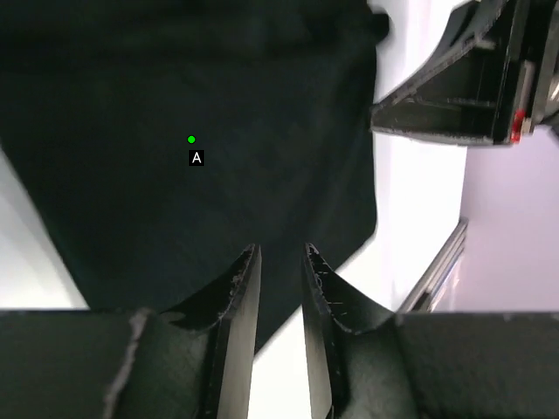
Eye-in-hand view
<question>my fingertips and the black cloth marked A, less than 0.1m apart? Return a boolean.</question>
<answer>true</answer>
